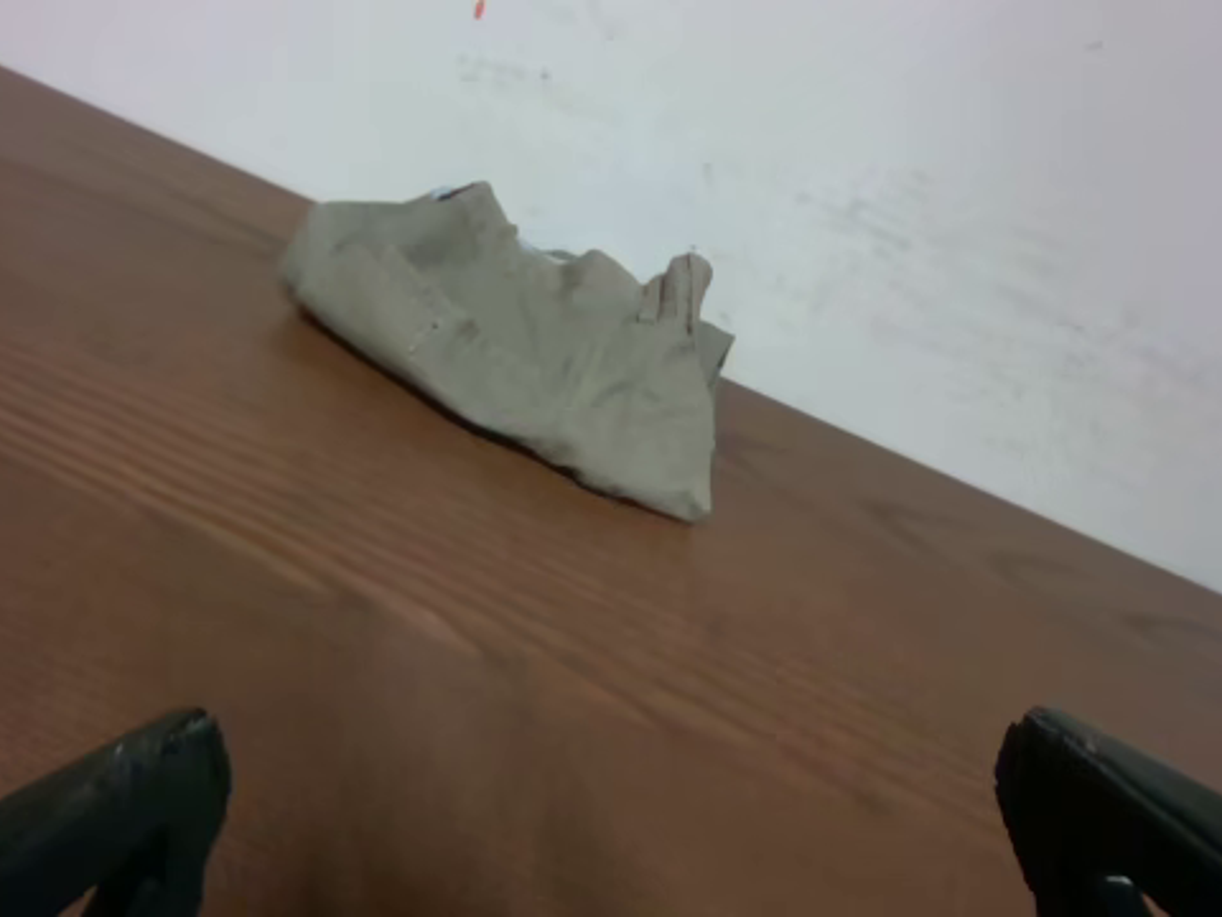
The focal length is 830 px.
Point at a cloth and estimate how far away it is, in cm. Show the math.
Position in the image: (571, 355)
Edge pixels: (287, 252), (712, 395)
Apparent size = √((712 − 287)² + (395 − 252)²) = 448 px
Actual size ≈ 25.1 cm
Distance from the camera = focal length × actual size ÷ apparent size = 830 × 25.1 ÷ 448 = 46.5 cm
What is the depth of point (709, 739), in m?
0.334
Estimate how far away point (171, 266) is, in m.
0.470
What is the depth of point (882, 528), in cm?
53.5
